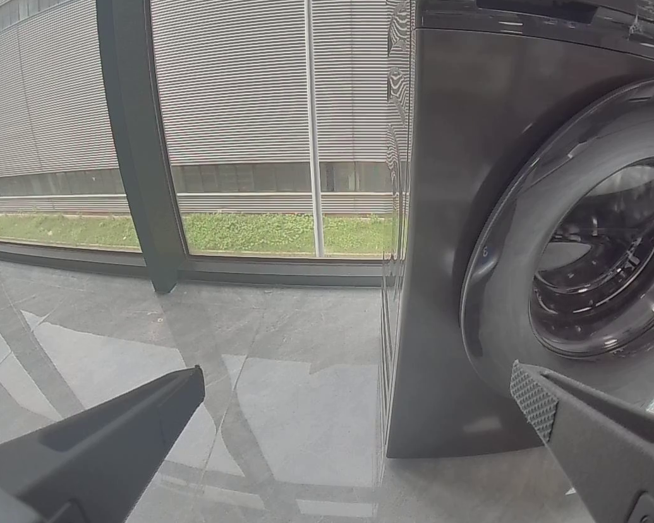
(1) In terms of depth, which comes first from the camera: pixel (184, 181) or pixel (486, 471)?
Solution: Pixel (486, 471).
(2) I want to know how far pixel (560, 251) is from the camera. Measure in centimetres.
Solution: Approximately 40.7 centimetres.
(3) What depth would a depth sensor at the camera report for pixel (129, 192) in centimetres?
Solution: Approximately 90.7 centimetres.
